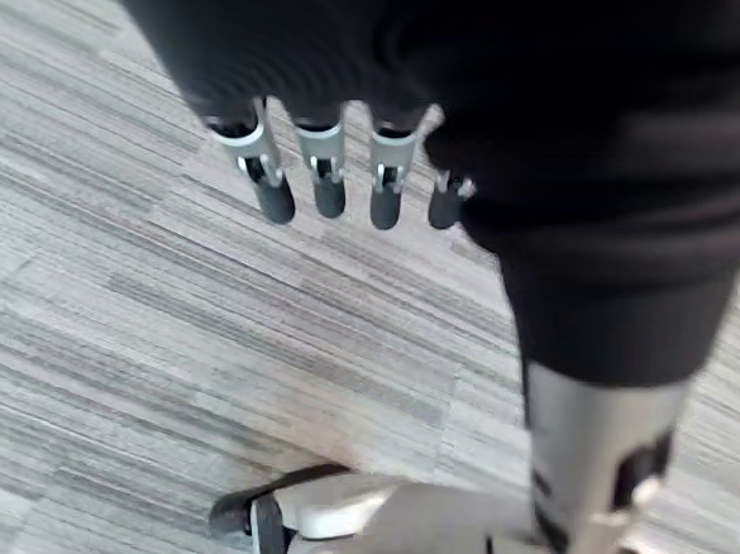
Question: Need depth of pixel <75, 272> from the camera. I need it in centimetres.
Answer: 56.8 cm

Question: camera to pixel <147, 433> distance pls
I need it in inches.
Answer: 20.5 in

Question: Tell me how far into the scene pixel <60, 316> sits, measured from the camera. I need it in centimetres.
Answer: 54.5 cm

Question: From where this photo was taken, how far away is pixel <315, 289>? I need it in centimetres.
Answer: 63.5 cm

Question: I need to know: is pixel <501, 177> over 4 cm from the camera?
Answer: Yes

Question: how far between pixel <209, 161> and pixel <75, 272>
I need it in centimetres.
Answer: 26.4 cm

